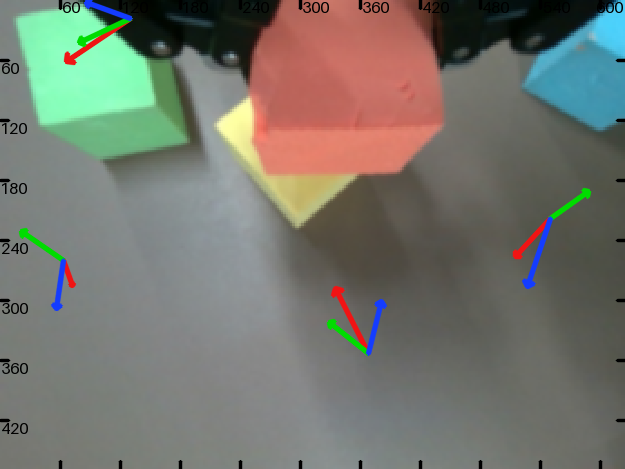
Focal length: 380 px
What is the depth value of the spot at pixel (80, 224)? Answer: 23.6cm
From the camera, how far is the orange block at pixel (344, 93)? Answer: 11.0cm
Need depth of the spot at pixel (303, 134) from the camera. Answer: 11.3cm
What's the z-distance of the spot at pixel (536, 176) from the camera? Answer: 24.8cm
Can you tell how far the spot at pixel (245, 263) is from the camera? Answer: 23.8cm
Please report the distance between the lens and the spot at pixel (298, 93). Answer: 11.0cm
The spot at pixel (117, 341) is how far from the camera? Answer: 23.1cm
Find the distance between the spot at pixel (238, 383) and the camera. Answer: 23.2cm
